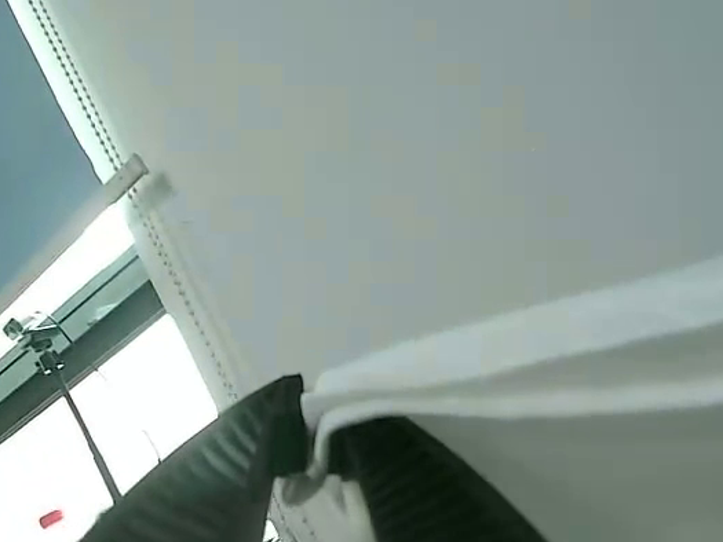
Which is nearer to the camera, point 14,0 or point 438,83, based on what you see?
point 438,83

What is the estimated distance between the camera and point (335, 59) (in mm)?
506

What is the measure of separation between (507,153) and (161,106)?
1.110 ft

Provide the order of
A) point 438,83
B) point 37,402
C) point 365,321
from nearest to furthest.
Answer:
point 438,83
point 365,321
point 37,402

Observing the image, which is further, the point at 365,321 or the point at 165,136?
the point at 165,136

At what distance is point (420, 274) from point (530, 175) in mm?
117

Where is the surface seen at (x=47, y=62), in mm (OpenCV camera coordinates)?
(-328, -218, 650)

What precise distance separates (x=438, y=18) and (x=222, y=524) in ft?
1.440

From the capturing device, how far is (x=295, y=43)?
519 mm

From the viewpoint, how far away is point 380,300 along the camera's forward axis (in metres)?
0.530

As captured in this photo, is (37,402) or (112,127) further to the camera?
(37,402)

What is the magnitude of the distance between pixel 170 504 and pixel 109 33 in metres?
0.622

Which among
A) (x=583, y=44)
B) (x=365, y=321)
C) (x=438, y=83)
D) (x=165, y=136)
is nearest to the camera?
(x=583, y=44)

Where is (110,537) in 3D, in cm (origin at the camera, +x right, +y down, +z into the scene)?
(-3.4, 3.7, 8.4)

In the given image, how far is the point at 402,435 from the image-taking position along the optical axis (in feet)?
0.369

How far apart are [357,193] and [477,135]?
11.2 cm

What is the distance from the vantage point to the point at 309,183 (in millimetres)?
540

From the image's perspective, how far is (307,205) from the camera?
54.6 cm

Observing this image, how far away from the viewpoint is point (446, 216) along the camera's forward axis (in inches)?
19.19

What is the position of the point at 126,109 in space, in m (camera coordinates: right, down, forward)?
(-0.235, -0.161, 0.619)

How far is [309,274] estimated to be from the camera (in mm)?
559

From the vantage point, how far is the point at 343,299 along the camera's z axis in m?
0.547

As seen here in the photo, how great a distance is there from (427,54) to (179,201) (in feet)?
0.934
